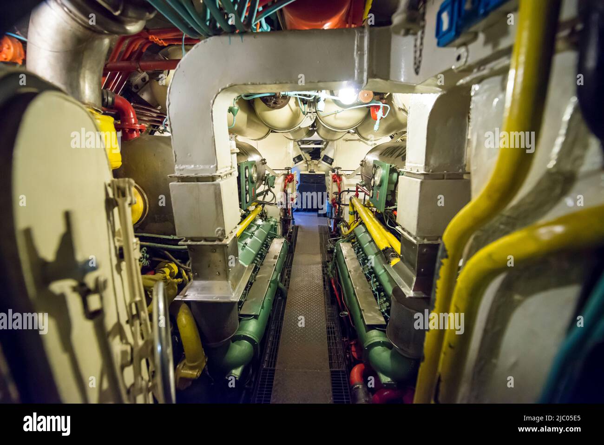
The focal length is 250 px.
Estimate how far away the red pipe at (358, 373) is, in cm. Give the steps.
Endpoints: (357, 363), (356, 385)
Physical size ≈ 27.9 cm
Size in pixels = √((357 − 356)² + (385 − 363)²) = 22 px
Depth = focal length × physical size ÷ size in pixels = 250 × 27.9 ÷ 22 = 317.0 cm
